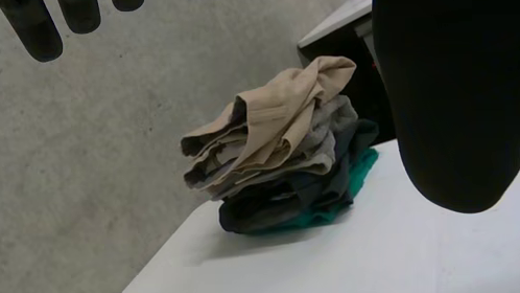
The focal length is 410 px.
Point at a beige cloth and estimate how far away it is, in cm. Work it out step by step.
Position in the image: (275, 112)
Edges: (253, 90), (288, 157)
Size in pixels = sqrt((288 - 253)^2 + (157 - 90)^2) = 76 px
Physical size: about 9.6 cm
Depth = focal length * physical size / size in pixels = 410 * 9.6 / 76 = 51.8 cm
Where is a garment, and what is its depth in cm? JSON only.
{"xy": [263, 206], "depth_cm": 58.0}
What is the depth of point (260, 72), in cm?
140.2
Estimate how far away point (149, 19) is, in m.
1.04
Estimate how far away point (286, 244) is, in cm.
57.0
